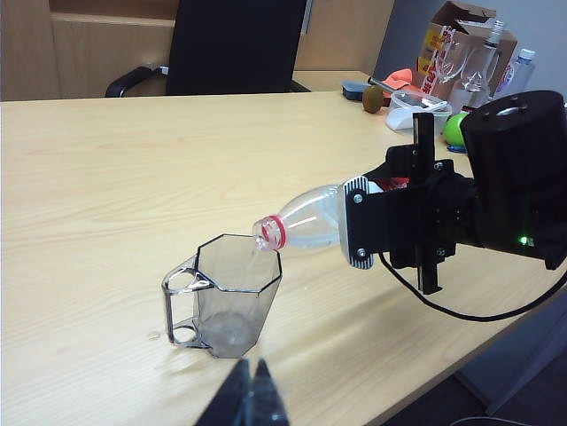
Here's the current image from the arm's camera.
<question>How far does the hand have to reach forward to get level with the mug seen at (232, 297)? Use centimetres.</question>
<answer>20.0 cm</answer>
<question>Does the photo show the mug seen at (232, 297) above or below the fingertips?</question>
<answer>Above</answer>
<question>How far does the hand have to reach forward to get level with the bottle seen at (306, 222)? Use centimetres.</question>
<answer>25.1 cm</answer>
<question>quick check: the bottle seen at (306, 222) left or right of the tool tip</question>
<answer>Right</answer>
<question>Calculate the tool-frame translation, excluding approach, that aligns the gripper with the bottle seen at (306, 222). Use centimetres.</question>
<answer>2.0 cm right and 10.4 cm down</answer>
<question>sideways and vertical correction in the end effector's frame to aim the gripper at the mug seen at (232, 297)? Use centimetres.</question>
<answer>4.3 cm left and 14.9 cm down</answer>
